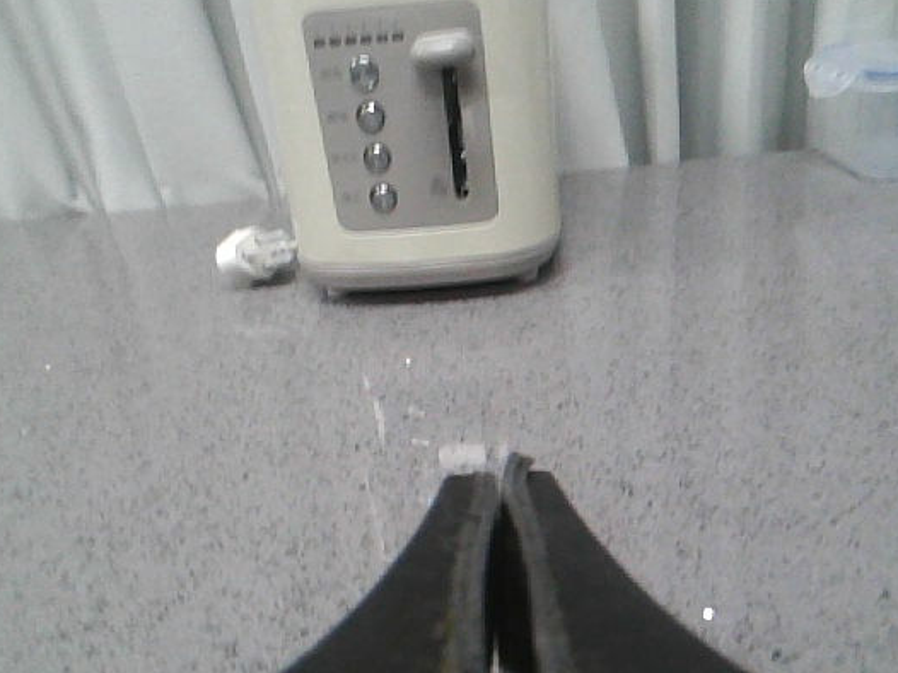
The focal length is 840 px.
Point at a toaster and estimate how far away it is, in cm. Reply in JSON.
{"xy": [410, 81], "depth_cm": 40.1}
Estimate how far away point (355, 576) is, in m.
0.265
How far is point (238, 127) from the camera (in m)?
0.664
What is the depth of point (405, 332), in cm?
42.9
